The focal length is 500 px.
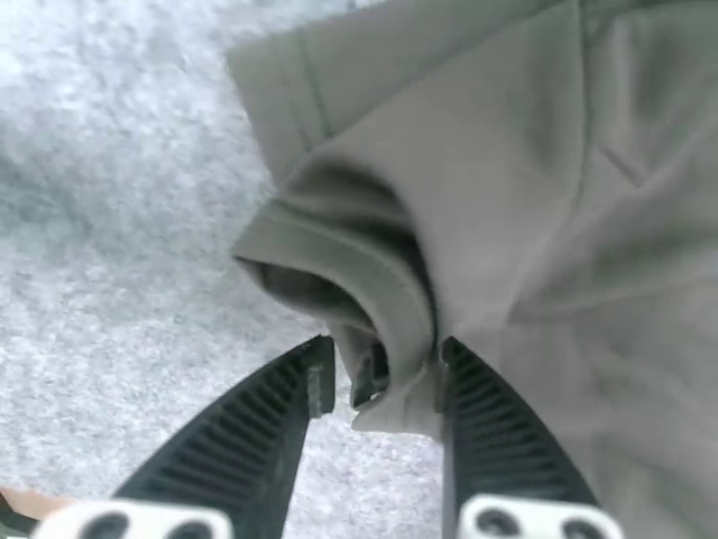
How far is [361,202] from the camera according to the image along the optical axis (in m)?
0.13

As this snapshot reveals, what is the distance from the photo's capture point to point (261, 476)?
86 millimetres

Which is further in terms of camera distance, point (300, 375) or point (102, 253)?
point (102, 253)

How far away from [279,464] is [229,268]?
0.249ft

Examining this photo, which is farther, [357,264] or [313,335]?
[313,335]

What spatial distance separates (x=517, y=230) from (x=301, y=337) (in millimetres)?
77

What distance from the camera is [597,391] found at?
6.44 inches

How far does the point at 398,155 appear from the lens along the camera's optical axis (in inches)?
4.99

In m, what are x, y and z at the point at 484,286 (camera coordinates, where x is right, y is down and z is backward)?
(0.033, 0.005, -0.145)

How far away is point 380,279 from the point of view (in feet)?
0.43

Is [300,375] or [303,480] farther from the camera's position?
[303,480]

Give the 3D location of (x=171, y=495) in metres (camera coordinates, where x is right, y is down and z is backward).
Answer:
(-0.031, 0.035, -0.079)

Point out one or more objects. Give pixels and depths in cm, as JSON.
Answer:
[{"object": "olive-green shirt", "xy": [539, 202], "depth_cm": 13.4}]

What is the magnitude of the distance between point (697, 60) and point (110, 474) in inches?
9.33

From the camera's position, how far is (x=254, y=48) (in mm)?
122

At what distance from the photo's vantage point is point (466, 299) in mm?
145

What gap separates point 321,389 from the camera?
0.396ft

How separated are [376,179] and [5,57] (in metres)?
0.09
